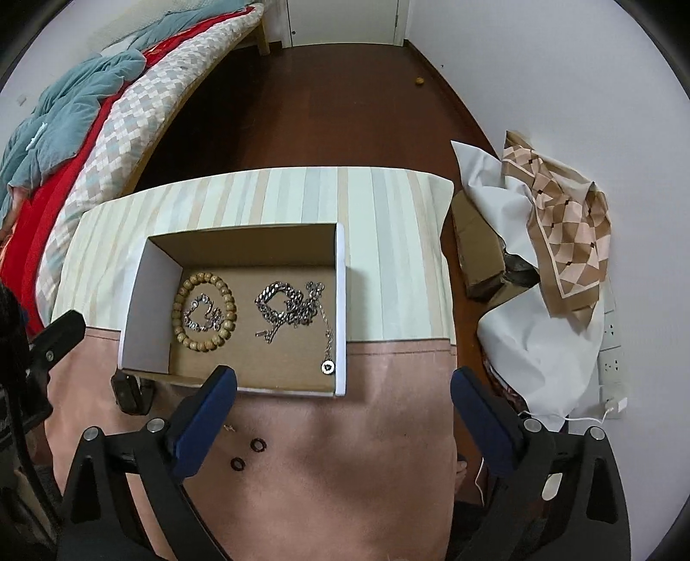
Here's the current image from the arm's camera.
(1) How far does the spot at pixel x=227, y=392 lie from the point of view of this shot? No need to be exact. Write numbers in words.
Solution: nine centimetres
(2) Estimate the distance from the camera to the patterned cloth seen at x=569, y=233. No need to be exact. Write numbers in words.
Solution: forty-two centimetres
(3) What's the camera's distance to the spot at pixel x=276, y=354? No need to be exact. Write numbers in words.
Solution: twenty-two centimetres
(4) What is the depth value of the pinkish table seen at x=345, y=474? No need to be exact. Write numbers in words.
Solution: nineteen centimetres
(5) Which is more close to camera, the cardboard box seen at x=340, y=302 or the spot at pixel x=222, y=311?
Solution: the cardboard box seen at x=340, y=302
